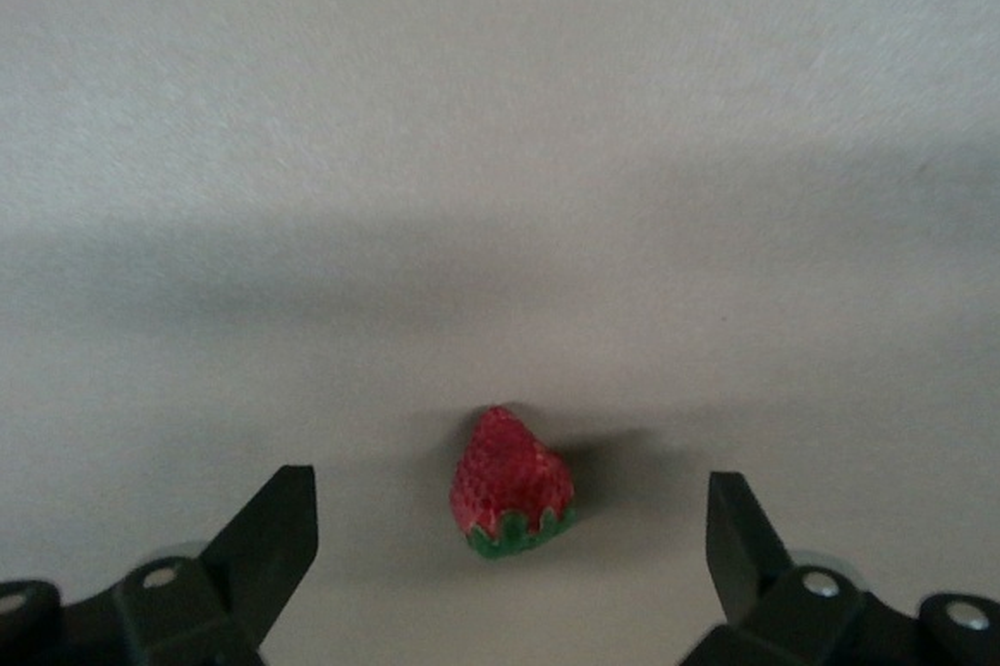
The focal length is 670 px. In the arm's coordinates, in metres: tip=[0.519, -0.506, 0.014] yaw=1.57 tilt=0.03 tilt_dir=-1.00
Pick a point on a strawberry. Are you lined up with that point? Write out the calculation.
Strawberry: at (509, 481)
Where the gripper would land: (513, 512)
Gap right in the image ≈ -0.001 m
Gap up in the image ≈ 0.010 m
Image right, in the arm's axes = (cos(yaw), sin(yaw)) = (cos(1.57), sin(1.57)) = (0.001, 1.000)
Image up, in the arm's axes = (-sin(yaw), cos(yaw)) = (-1.000, 0.001)
Move = gap right × image right + gap up × image up = -0.001 × (0.001, 1.000) + 0.010 × (-1.000, 0.001) = (-0.010, -0.001) m
Target = tip + move = (0.519, -0.506) + (-0.010, -0.001) = (0.509, -0.507) m
Length of the move = √((-0.010)² + (-0.001)²) = 0.010 m
Lined up (within 0.02 m)? 0.010 < 0.02, so yes
